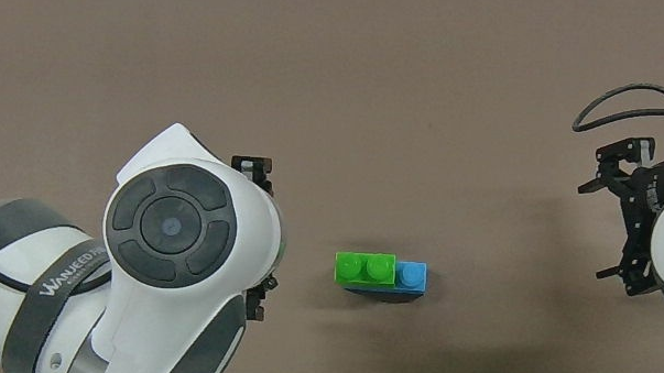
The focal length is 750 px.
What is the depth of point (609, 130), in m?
0.878
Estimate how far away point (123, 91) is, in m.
0.884
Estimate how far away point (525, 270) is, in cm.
86.1
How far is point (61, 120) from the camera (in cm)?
88.0
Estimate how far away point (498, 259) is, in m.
0.859
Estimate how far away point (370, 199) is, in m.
0.875
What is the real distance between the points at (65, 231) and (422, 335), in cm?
45.6
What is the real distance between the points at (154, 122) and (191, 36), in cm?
11.1
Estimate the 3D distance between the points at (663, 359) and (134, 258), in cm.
62.4
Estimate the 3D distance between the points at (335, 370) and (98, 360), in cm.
42.5
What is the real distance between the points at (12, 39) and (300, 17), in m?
0.339
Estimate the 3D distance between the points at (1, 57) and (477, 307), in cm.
63.1
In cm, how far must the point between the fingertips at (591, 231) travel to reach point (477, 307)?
15.2
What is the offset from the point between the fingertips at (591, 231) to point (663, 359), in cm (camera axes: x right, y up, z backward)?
9.0, -14.1, -4.2
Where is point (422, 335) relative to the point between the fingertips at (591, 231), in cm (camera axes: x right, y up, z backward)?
-18.1, -11.4, -4.4
